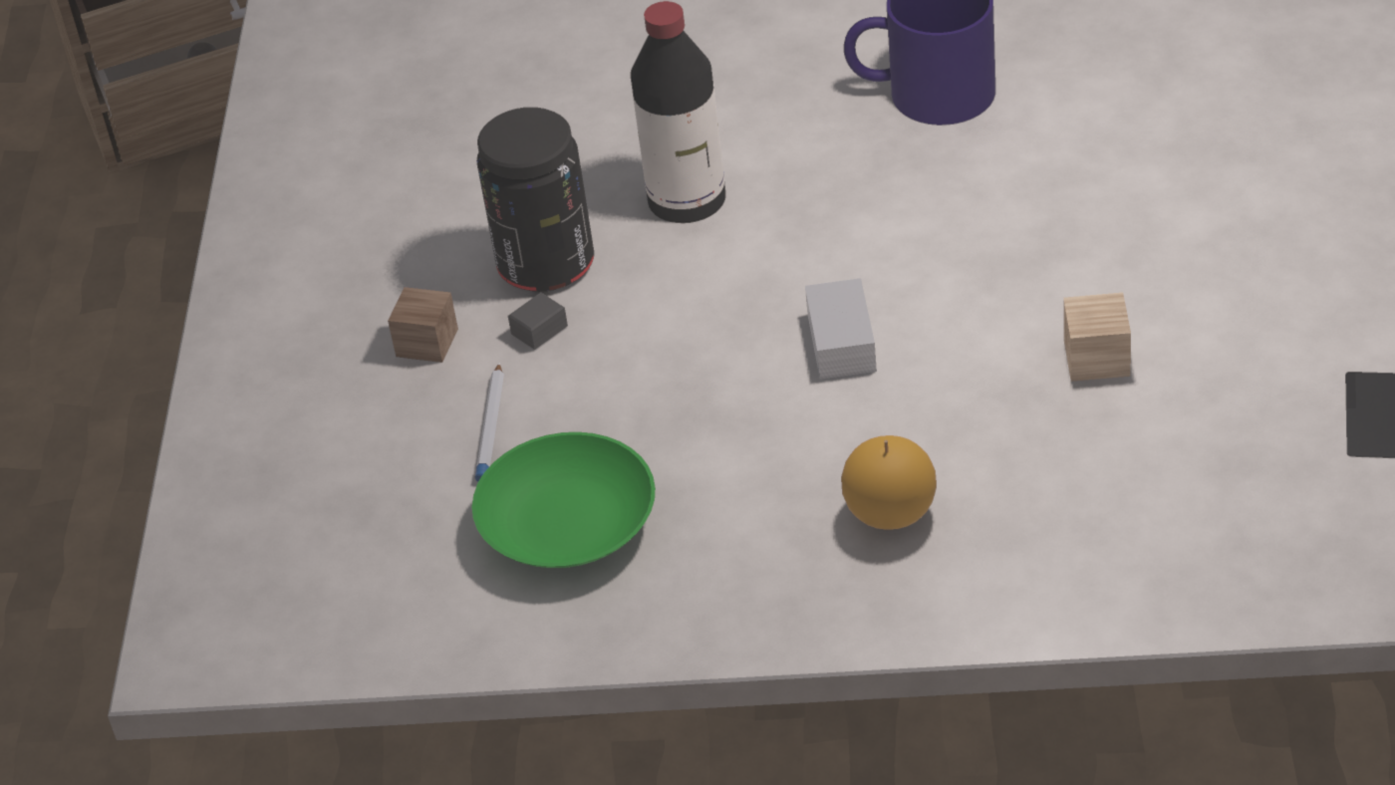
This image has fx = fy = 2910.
What distance separates the bottle located at (677, 121) from the camera?

2.23 m.

The pencil located at (489, 421) is how far from the bowl located at (563, 499)?

0.10 m.

If you stretched a string from the spot at (627, 527) straight to the block located at (422, 325), how long would it be?

0.25 m.

In this picture, how far from the camera is the spot at (528, 157)?

2.18 m.

Estimate the camera's range to the spot at (1384, 399).

2.10 m.

Is the distance from the camera to the spot at (77, 602) smaller than the distance from the camera to the pencil located at (489, 421)? (yes/no)

No.

Please verify whether the lens is less than 5 m from the bowl located at (563, 499). (yes/no)

Yes.

How much distance lies between the spot at (1384, 399) and the bottle located at (677, 121), point to point?

0.57 m.

